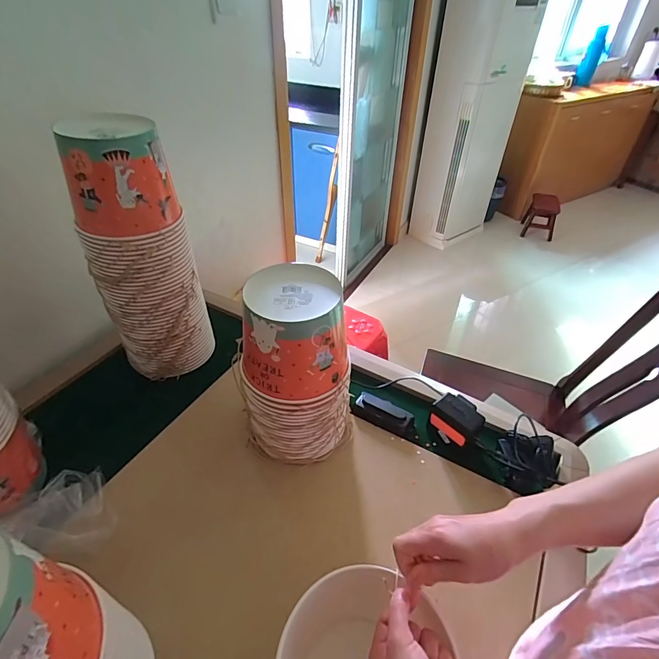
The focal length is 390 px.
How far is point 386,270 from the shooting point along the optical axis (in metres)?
2.364

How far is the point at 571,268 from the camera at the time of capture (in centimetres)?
247.4

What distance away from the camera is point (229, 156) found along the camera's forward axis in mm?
1167

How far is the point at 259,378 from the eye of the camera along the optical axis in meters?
0.535

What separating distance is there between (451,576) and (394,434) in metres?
0.320

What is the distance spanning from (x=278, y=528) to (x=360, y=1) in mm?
2084

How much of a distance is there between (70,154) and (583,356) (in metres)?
2.478

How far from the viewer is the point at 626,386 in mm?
911

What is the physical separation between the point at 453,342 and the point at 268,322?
1.937 meters

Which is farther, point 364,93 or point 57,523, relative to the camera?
point 364,93

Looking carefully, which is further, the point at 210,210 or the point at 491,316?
the point at 491,316

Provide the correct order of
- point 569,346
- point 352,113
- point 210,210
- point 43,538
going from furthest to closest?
1. point 569,346
2. point 352,113
3. point 210,210
4. point 43,538

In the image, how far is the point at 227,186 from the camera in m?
1.152

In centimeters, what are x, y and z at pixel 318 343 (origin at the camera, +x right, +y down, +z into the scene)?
(-1.4, 1.8, 49.5)

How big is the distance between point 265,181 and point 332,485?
1015mm

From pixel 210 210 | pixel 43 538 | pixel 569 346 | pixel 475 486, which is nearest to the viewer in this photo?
pixel 43 538

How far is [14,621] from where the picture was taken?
255 millimetres

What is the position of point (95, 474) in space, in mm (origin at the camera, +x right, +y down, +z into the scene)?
(-353, 218, 588)

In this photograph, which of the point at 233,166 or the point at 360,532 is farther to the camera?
the point at 233,166

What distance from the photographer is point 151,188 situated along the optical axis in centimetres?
57.1

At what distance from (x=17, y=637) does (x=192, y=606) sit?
0.275 metres

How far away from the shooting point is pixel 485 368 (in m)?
1.249

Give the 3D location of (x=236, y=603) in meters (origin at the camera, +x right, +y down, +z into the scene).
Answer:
(-0.119, 0.349, 0.497)
